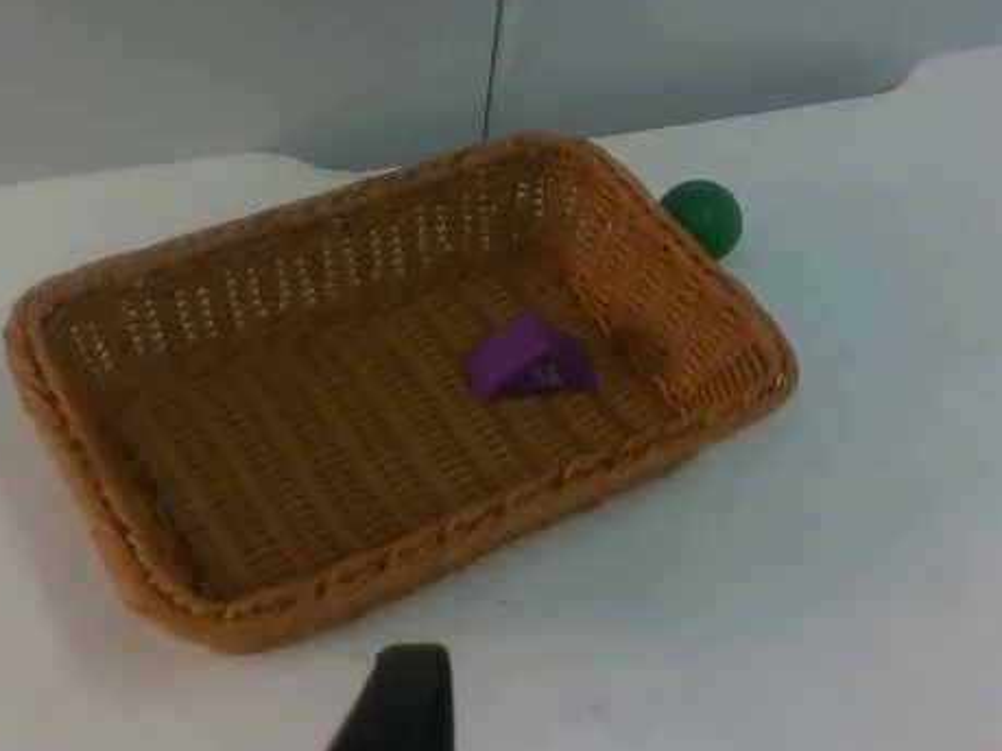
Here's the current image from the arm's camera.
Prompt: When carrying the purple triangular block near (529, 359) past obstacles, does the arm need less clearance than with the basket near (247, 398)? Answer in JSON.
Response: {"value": "yes"}

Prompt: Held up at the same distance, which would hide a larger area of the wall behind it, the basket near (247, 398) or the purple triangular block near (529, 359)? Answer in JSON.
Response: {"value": "the basket"}

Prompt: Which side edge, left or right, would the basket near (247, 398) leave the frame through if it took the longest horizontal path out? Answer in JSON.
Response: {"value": "right"}

